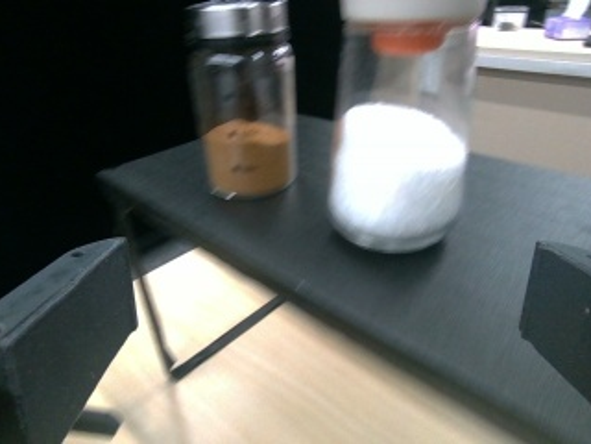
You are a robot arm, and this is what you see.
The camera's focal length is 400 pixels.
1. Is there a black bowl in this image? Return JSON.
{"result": false}
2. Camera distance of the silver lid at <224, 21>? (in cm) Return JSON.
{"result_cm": 20.4}
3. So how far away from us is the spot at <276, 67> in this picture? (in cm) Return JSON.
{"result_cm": 21.8}
